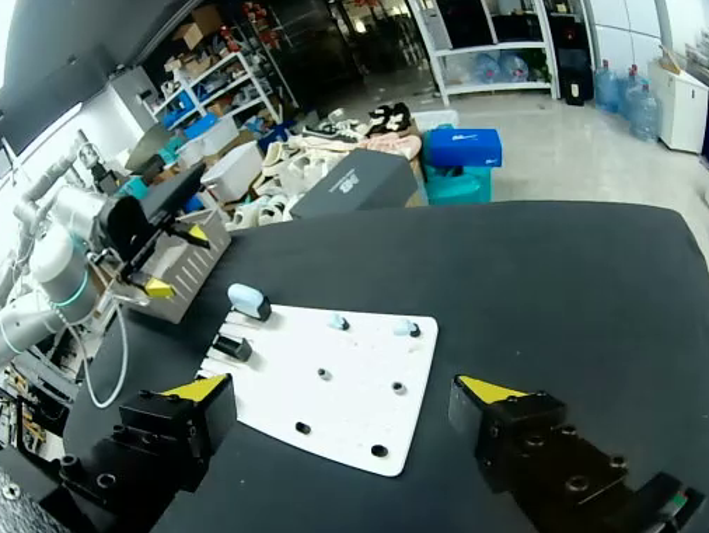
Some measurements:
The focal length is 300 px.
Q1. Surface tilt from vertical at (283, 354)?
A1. 89°.

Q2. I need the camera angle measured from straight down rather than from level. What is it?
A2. 47°.

